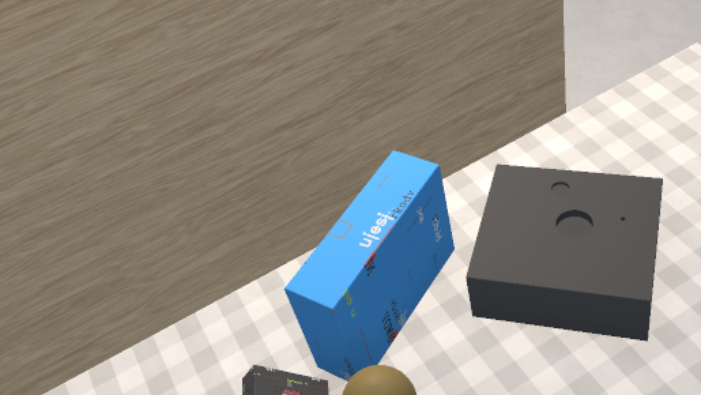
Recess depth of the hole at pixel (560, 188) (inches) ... 0.2
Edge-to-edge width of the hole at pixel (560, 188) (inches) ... 0.8
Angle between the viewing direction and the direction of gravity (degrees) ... 44
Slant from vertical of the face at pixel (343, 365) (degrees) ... 0
